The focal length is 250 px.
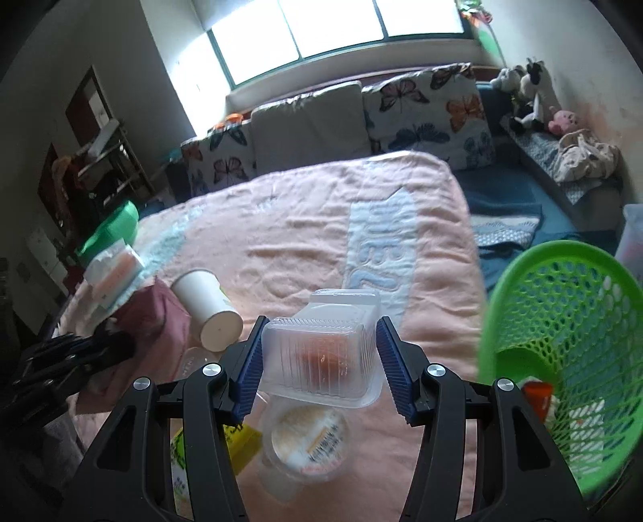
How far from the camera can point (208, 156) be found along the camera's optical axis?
3.870 feet

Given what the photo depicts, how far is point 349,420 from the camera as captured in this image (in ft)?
0.48

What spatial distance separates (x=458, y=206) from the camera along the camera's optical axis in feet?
1.01

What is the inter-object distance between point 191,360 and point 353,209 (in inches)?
11.53

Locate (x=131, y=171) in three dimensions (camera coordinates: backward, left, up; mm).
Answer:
(-1582, 1675, 767)

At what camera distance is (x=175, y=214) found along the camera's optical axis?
2.127ft

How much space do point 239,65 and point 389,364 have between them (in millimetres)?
2407

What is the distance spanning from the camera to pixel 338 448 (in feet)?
0.42

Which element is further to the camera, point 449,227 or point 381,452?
point 449,227

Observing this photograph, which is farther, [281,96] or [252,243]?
[281,96]

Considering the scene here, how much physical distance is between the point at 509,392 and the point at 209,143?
4.783 ft

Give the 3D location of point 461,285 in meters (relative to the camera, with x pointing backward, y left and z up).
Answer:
(-0.213, -0.134, -0.026)

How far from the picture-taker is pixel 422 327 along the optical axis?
0.652ft

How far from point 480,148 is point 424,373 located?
1.15 m

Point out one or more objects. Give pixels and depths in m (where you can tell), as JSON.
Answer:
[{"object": "yellow-green carton", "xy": [240, 441], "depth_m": 0.133}, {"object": "clear plastic clamshell box", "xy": [321, 357]}, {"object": "pink bed cover", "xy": [305, 240], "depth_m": 0.342}, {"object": "green mesh basket", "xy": [518, 276]}, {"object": "round lidded tub", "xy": [307, 439], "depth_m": 0.139}, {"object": "tipped paper cup", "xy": [207, 311], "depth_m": 0.221}]

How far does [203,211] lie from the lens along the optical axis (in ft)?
1.86

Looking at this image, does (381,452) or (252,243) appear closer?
(381,452)

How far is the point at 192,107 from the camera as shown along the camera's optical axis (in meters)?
1.32
